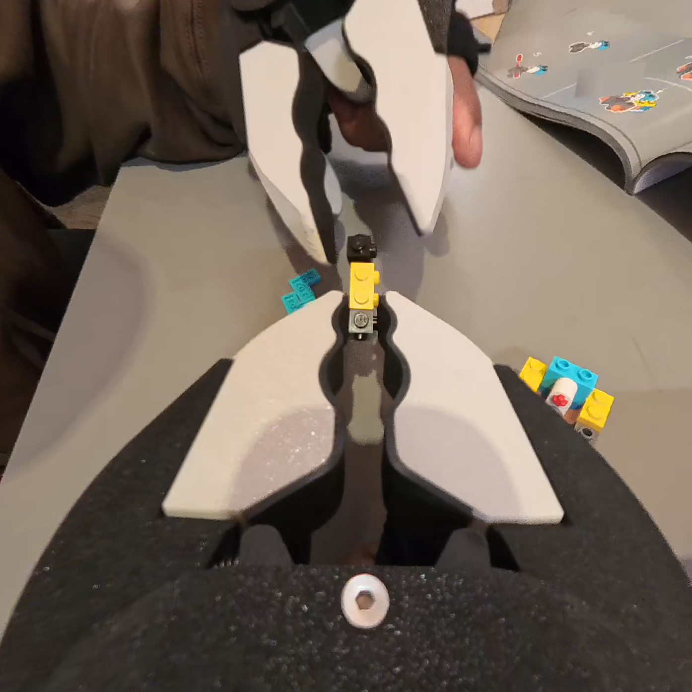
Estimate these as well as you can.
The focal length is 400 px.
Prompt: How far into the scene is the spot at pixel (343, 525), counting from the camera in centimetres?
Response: 15.9 centimetres.

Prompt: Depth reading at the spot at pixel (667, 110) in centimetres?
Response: 20.2 centimetres.

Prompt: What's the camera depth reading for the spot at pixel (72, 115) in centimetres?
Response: 28.4 centimetres.

